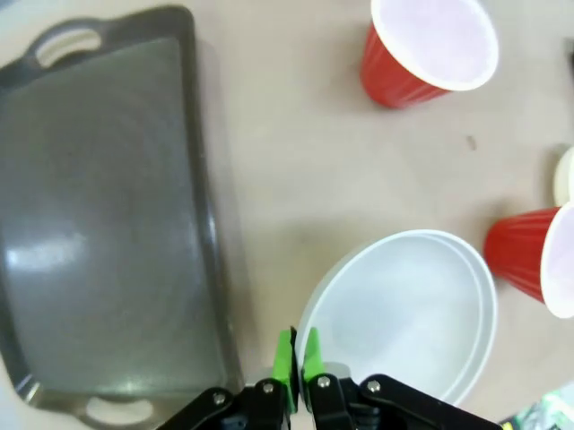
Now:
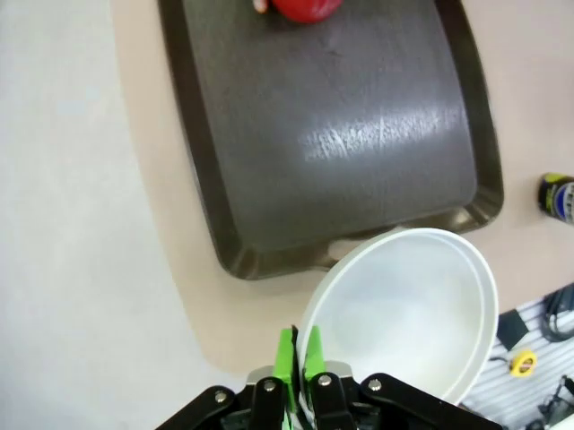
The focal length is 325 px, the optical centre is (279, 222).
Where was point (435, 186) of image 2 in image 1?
[182, 373]
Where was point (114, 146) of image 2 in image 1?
out of view
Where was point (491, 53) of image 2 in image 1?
[271, 215]
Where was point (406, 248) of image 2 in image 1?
moved
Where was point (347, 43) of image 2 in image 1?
[79, 224]
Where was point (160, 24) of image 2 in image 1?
out of view
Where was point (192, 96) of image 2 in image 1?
out of view
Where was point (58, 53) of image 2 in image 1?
out of view
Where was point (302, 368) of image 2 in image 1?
on the gripper
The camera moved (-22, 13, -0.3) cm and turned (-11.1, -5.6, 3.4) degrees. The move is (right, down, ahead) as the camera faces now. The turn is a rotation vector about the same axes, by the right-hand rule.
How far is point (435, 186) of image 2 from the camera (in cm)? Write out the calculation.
In image 1: (182, 373)
Lens distortion: too large to triangulate
Estimated depth ~ 31.4 cm
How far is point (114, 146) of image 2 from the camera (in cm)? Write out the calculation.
In image 1: out of view, so can't triangulate
Estimated depth ~ 35.0 cm
